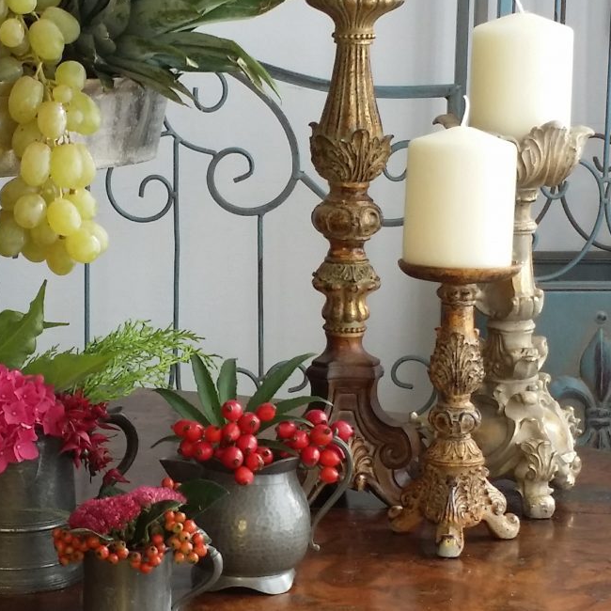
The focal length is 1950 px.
> How much distance separates the camera from the fruit arrangement located at column 251, row 422? Answer in a sentence.
The fruit arrangement located at column 251, row 422 lies at roughly 1.25 m from the camera.
> How much distance separates the camera from point column 29, row 404? Answer in a sentence.
Point column 29, row 404 lies at roughly 1.22 m from the camera.
> How much distance separates the camera from the gold ornate candlestick located at column 352, row 228? Answer in a sentence.
The gold ornate candlestick located at column 352, row 228 lies at roughly 1.43 m from the camera.
> How much distance separates the camera from the cream painted candlestick located at column 521, row 353? Answer in a sentence.
The cream painted candlestick located at column 521, row 353 lies at roughly 1.44 m from the camera.
> How much distance separates the camera from point column 424, row 493? Answer in a sentence.
Point column 424, row 493 lies at roughly 1.37 m from the camera.
> How much distance separates the camera from the bunch of green grapes located at column 52, row 174? Answer in a sentence.
The bunch of green grapes located at column 52, row 174 lies at roughly 1.27 m from the camera.
> what is distance of the hammered pewter jug located at column 16, row 521 to the camera
Answer in a sentence.
From where the picture was taken, the hammered pewter jug located at column 16, row 521 is about 1.25 m away.
> Tell me how far it is between the cream painted candlestick located at column 521, row 353 and the bunch of green grapes located at column 52, row 174. Answer in a sentence.
The actual distance between the cream painted candlestick located at column 521, row 353 and the bunch of green grapes located at column 52, row 174 is close to 0.40 m.
